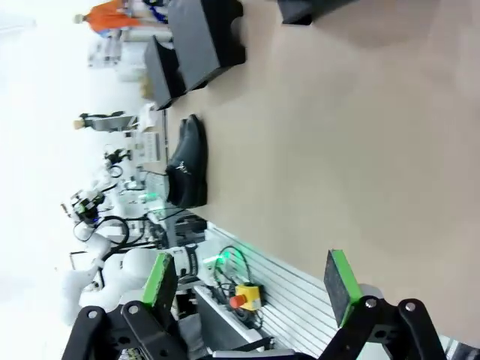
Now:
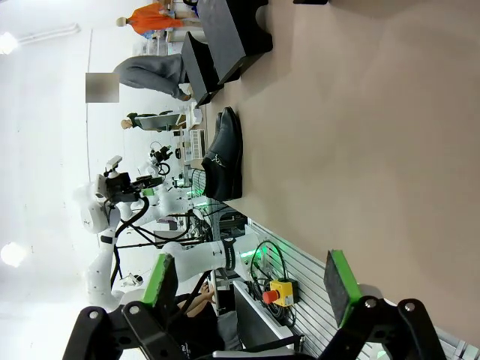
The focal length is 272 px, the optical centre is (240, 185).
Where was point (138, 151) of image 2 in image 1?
[89, 152]
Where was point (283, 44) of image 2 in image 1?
[257, 58]
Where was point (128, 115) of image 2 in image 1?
[80, 116]
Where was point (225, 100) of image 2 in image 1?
[188, 106]
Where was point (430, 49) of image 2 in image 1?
[414, 83]
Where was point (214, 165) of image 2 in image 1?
[179, 172]
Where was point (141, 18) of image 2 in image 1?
[98, 15]
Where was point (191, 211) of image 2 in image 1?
[146, 215]
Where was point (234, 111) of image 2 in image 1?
[198, 118]
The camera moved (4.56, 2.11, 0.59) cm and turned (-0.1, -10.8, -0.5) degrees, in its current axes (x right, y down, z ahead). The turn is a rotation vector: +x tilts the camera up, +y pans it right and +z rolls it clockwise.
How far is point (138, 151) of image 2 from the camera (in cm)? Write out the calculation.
Match in image 1: (89, 152)
Lens distortion: too large to triangulate
Estimated depth ≈ 501.4 cm
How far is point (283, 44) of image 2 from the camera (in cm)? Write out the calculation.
Match in image 1: (257, 58)
Lens distortion: too large to triangulate
Estimated depth ≈ 46.5 cm
